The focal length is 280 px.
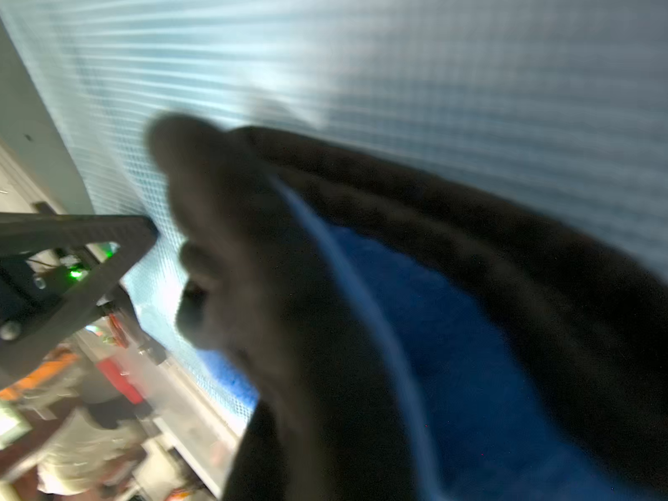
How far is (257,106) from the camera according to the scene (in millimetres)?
72

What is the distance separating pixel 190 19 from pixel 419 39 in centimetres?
5.7

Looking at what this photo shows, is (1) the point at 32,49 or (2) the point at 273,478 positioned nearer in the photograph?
(2) the point at 273,478

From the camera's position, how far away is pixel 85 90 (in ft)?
0.393

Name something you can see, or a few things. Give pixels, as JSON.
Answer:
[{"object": "blue mesh document bag", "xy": [484, 65]}, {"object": "blue cloth", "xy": [463, 347]}]

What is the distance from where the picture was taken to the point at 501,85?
0.151 feet

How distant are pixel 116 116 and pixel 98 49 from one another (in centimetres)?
2.3

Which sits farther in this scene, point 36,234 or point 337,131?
point 36,234

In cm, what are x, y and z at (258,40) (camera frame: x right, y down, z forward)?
(-1.7, -4.3, 6.2)

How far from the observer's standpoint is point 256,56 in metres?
0.065

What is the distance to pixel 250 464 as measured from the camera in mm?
68

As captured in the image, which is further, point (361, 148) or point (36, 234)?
point (36, 234)

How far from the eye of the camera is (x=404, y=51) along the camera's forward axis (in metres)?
0.050

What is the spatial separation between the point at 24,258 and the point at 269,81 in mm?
128

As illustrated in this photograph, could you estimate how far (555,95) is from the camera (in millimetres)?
43

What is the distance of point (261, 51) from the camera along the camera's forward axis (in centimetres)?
6.4

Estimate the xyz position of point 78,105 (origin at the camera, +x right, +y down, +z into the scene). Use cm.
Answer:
(-11.5, -6.1, 13.0)
